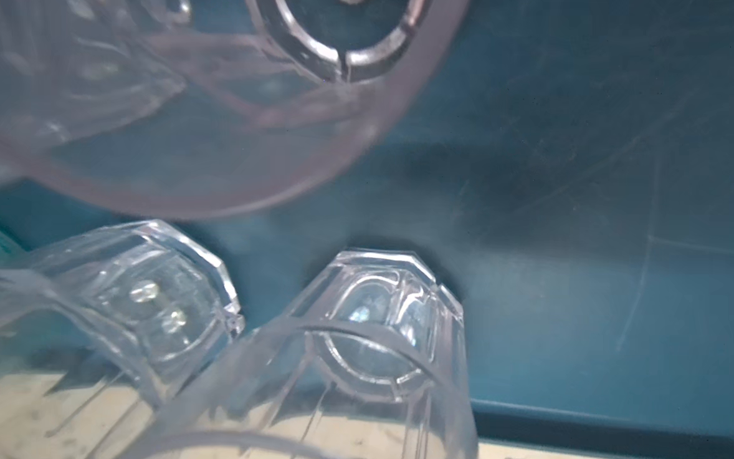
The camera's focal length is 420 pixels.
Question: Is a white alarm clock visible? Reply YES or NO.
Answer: NO

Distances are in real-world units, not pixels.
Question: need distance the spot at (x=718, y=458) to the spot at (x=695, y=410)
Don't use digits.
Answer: two centimetres

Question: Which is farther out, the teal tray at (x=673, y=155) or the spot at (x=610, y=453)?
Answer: the spot at (x=610, y=453)

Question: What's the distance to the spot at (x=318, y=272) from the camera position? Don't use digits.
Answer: seventeen centimetres

